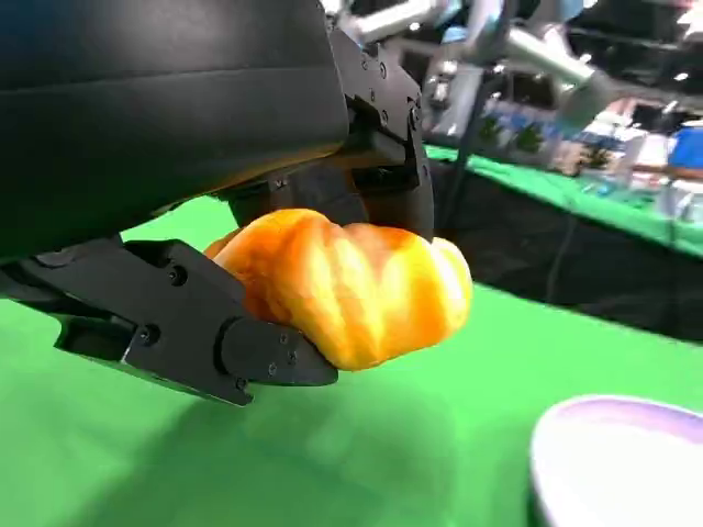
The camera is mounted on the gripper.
Query: Measure the spot at column 65, row 374 to the green table cover located at column 132, row 461, straight line. Measure in mm.
Result: 67
Query: What depth does the camera see the green table cover located at column 132, row 461 at in mm?
Result: 162
Query: What's the distance to the spot at column 588, row 92 from the camera position in mm?
Result: 1372
Query: Which is at less depth: the spot at column 65, row 374 or the spot at column 624, row 109?
Result: spot at column 65, row 374
